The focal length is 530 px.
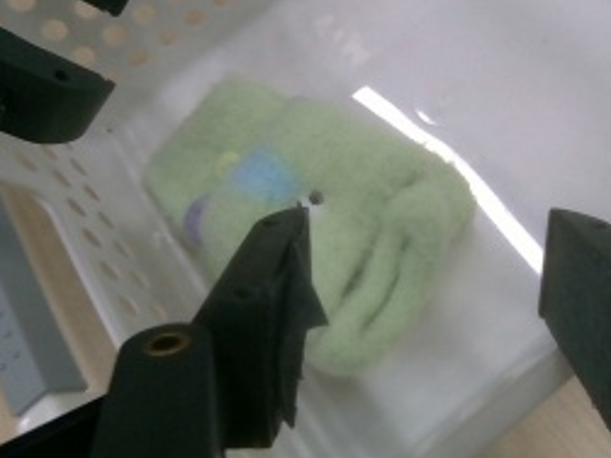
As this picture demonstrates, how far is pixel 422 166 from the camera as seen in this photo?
0.499ft

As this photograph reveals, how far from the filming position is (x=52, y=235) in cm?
25.0

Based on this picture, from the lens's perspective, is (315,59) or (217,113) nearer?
(217,113)

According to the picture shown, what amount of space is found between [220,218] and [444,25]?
133mm

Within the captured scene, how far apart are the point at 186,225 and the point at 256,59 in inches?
4.03

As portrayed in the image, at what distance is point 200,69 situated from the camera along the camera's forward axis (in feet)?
0.841

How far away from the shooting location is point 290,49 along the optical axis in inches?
9.61

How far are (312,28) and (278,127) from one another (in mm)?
98

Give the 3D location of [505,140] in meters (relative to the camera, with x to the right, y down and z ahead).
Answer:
(0.079, -0.035, 0.200)

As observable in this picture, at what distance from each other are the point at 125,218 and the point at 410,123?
0.125 metres

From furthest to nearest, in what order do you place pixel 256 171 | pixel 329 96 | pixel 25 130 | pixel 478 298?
pixel 329 96 > pixel 478 298 > pixel 256 171 > pixel 25 130

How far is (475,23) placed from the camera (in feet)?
0.716

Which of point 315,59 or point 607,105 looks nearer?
point 607,105

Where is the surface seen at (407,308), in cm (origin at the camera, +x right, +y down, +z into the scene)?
(3.0, 2.3, 15.0)

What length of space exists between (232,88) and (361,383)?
0.115m

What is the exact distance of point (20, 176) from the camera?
0.623 ft

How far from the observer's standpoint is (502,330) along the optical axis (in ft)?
0.587

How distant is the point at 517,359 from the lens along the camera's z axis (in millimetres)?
174

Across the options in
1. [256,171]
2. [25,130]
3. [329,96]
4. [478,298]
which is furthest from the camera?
[329,96]

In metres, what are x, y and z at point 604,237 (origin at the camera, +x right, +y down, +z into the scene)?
(0.050, 0.002, 0.083)

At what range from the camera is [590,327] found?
81mm

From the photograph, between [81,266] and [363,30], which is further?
[363,30]

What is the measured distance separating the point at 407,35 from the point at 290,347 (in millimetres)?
186
